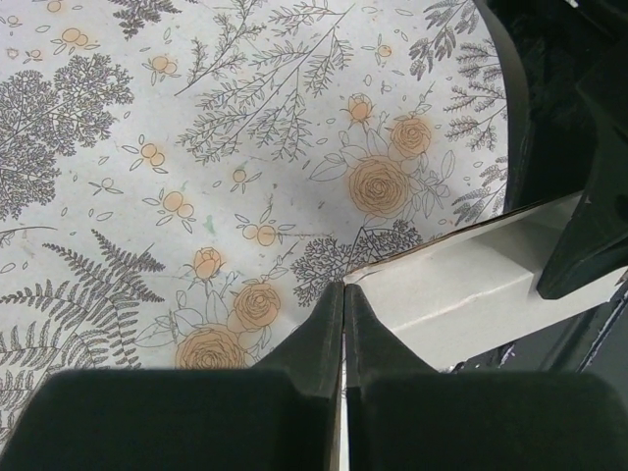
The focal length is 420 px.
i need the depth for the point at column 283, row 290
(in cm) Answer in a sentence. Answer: The point at column 283, row 290 is at a depth of 25.8 centimeters.
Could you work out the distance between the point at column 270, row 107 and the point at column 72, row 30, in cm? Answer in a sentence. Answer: The straight-line distance between the point at column 270, row 107 and the point at column 72, row 30 is 14.0 centimeters.
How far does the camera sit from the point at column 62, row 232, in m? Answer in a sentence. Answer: The z-distance from the camera to the point at column 62, row 232 is 0.265 meters.
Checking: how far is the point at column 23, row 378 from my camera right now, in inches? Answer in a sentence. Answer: Seen from the camera, the point at column 23, row 378 lies at a depth of 9.8 inches.
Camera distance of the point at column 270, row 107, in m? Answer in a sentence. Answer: The point at column 270, row 107 has a depth from the camera of 0.281 meters.
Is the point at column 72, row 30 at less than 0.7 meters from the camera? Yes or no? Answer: Yes.
